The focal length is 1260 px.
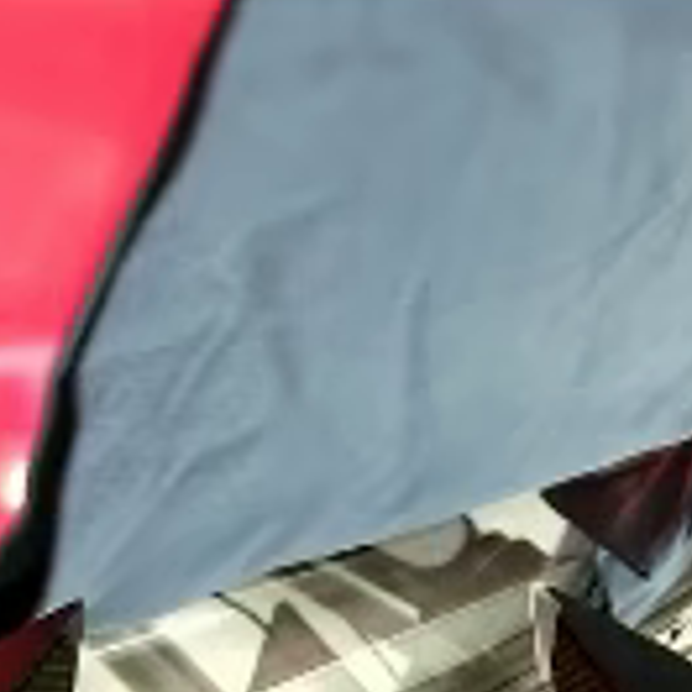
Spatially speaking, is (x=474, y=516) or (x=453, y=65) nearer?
(x=453, y=65)

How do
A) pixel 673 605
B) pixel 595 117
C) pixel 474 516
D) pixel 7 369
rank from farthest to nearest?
pixel 673 605, pixel 474 516, pixel 595 117, pixel 7 369

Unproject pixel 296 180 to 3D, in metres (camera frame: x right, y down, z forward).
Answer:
(-0.009, -0.030, 0.233)

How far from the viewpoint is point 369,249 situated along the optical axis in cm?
26.3

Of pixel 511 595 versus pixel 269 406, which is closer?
pixel 269 406

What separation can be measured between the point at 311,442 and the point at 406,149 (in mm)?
77

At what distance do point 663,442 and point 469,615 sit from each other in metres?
0.115

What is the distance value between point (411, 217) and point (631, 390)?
20.9 cm

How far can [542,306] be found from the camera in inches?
13.67

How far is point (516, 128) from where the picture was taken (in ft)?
0.917

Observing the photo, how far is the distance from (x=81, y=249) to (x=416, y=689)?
0.323 metres

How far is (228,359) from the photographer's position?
25.2 cm

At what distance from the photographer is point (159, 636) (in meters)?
0.293

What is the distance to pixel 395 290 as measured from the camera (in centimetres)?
28.2

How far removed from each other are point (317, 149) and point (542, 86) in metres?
0.069

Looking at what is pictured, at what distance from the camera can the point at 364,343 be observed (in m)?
0.285

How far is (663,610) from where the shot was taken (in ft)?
2.691

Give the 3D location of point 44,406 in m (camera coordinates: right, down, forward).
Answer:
(-0.053, 0.011, 0.222)

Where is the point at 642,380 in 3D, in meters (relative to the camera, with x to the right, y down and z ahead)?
(0.106, 0.012, 0.454)

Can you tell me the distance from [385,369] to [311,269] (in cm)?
5.3

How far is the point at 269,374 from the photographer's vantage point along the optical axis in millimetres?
265

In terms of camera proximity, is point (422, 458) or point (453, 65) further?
point (422, 458)

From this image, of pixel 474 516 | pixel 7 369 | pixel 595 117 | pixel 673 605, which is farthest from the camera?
pixel 673 605
